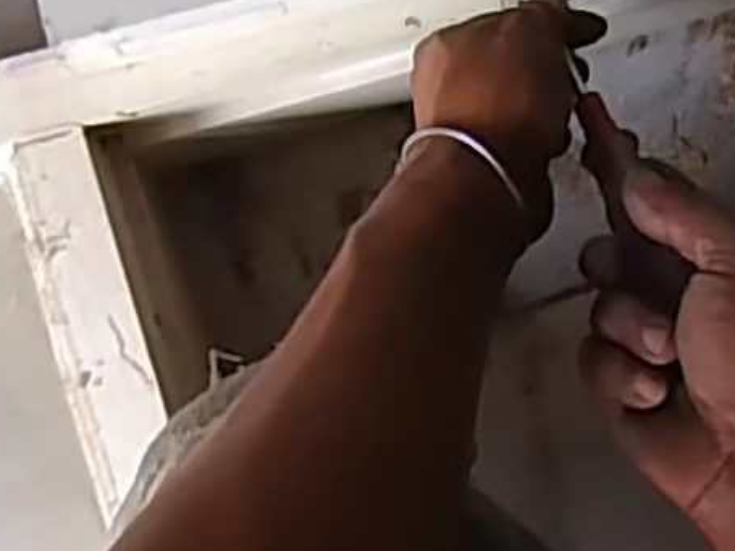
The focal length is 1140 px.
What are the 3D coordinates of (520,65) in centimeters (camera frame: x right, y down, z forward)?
(6.0, -8.1, 43.1)

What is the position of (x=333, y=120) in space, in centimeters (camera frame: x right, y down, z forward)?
(-1.6, -8.9, 65.7)

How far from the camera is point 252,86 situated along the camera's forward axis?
56.5cm

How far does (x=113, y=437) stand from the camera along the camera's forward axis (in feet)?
1.774

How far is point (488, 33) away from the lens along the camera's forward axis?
44.4 centimetres

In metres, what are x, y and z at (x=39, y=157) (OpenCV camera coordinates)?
(-0.145, -0.055, 0.548)

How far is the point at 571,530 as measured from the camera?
666 millimetres

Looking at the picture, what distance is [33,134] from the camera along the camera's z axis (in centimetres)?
54.8

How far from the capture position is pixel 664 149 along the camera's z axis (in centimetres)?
67.4

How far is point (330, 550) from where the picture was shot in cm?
35.5

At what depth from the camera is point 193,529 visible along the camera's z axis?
33.7 cm

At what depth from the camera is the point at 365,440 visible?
369mm
